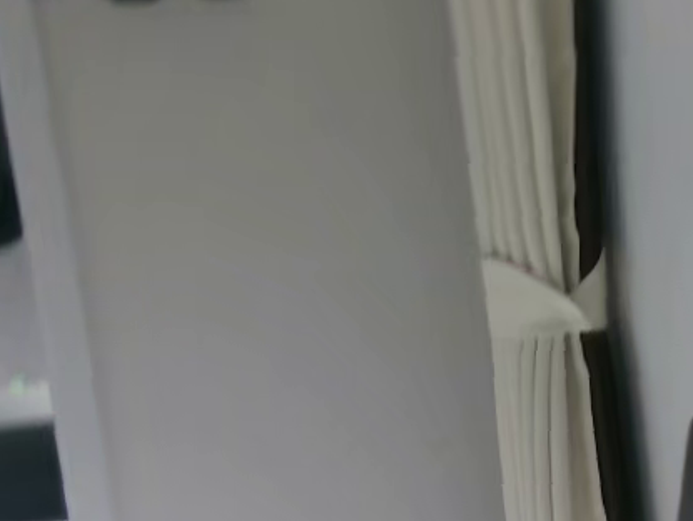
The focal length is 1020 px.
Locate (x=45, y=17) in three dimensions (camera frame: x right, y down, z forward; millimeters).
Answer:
(-314, -256, 1109)

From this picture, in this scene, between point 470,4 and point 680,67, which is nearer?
point 680,67

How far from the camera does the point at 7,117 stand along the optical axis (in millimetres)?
1124

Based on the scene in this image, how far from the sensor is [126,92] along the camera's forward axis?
3.681 ft

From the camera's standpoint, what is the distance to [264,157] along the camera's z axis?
113.7cm

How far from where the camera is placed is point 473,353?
116.8 centimetres

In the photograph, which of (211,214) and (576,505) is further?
(211,214)

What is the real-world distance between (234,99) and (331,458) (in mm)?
418

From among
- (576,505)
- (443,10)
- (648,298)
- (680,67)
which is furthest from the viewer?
(443,10)

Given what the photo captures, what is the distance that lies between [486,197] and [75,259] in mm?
463

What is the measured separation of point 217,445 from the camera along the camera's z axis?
1162mm

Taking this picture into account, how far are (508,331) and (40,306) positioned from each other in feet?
1.68

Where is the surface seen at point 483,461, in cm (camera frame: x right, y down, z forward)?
(15.9, 23.4, 118.2)

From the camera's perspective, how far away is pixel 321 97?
1134 mm

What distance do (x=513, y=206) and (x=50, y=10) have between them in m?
0.54

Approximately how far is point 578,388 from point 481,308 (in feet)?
0.84

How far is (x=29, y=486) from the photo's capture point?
2895 mm

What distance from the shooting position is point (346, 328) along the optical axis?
3.801 feet

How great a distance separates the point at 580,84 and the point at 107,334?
58.3 centimetres

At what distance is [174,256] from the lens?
114.1 cm

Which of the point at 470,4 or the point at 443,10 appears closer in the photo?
the point at 470,4

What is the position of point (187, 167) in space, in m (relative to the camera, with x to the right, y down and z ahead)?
(-0.172, -0.101, 1.133)

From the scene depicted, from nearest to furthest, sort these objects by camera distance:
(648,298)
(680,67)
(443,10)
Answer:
(680,67) → (648,298) → (443,10)
